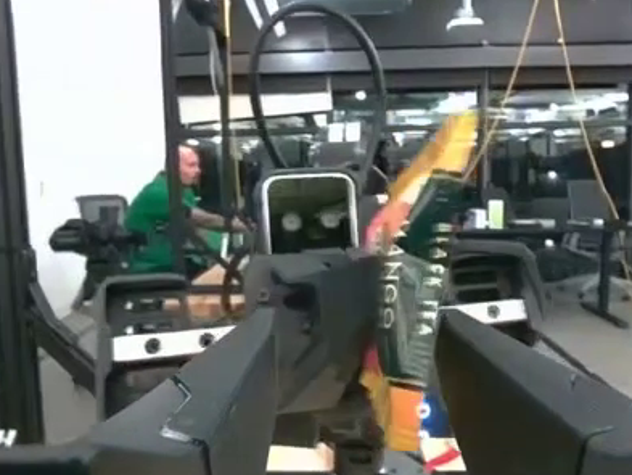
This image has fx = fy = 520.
1. what depth is point [499, 92] at
I need it in meters. Leave out the unit.
4.04
2. Depth to point [139, 55], please. I need it in meters. Leave out the unit.
3.64
3. How far is point [2, 340] from where the picture was taken (meters)? Leave out the unit.
0.52
4. quick q: point [430, 277] under 0.2 m from the cam?
Yes
5. what is distance of point [574, 179] to the camera
I need it in meters. Leave out the unit.
4.37
